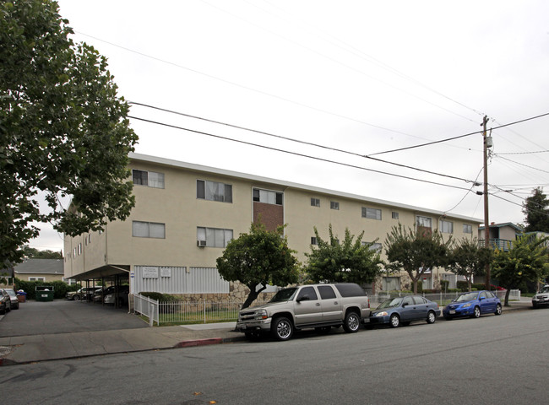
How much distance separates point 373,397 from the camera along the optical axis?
6.70 meters

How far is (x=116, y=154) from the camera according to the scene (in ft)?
43.1

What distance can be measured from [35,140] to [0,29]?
2419 mm

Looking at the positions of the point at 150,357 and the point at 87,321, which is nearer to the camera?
the point at 150,357

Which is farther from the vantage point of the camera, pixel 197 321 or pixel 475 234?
pixel 475 234

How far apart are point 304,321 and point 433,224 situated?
33.7 metres

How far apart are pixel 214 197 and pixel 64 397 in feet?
74.1

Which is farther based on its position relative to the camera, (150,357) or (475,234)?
(475,234)

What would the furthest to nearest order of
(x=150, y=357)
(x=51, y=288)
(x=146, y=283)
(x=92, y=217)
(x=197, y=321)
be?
(x=51, y=288) → (x=146, y=283) → (x=197, y=321) → (x=92, y=217) → (x=150, y=357)

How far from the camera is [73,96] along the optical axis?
12297 millimetres

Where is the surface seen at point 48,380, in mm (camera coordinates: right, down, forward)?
(-4170, 3297, 8797)

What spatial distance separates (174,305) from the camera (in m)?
19.8

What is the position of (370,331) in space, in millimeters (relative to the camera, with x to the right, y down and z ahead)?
(3621, 4865, 18000)

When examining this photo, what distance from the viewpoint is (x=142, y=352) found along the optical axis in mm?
13297

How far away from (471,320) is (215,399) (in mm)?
18350

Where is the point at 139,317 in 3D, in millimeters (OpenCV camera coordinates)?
(-5985, 5122, 21172)

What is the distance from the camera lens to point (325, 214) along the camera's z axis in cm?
3616

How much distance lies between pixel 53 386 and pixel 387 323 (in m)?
13.9

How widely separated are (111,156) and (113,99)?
1.67 m

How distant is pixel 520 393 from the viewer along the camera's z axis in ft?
22.9

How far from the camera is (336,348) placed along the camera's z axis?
480 inches

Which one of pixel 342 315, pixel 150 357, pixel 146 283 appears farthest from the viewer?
pixel 146 283

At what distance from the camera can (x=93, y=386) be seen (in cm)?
803
